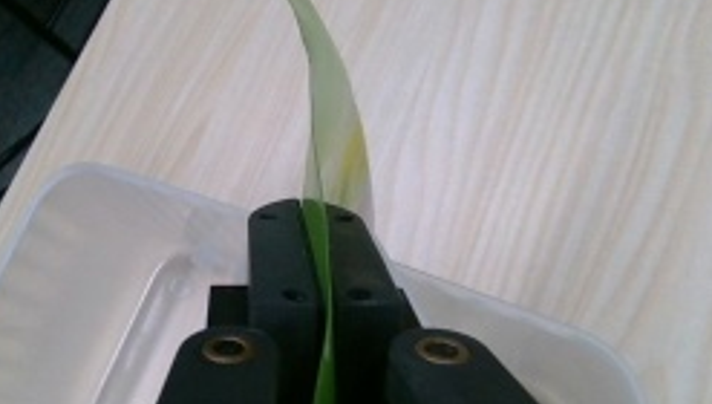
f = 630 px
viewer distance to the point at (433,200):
306 mm
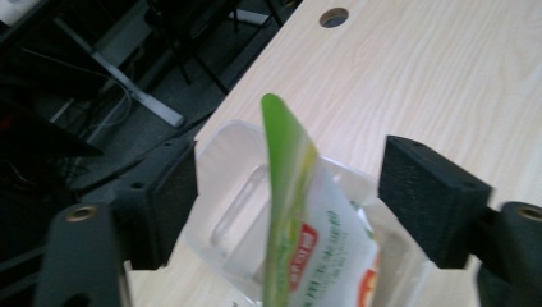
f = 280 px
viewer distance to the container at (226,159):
341 mm
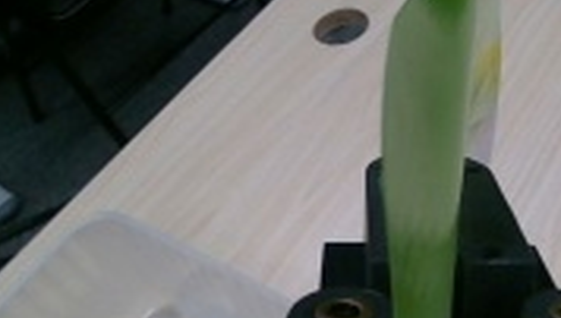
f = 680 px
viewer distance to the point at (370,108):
524 mm
